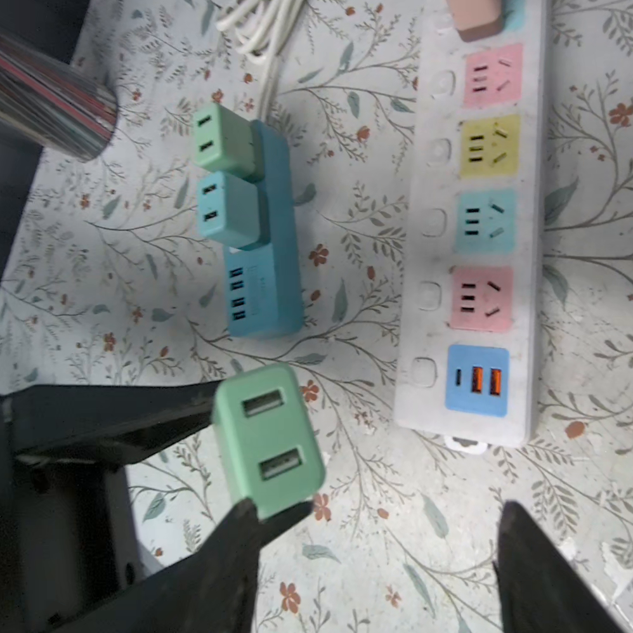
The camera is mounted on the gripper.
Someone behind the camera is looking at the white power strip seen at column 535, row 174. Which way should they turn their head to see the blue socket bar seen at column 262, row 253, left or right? left
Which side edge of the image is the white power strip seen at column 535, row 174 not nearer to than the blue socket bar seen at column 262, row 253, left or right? left
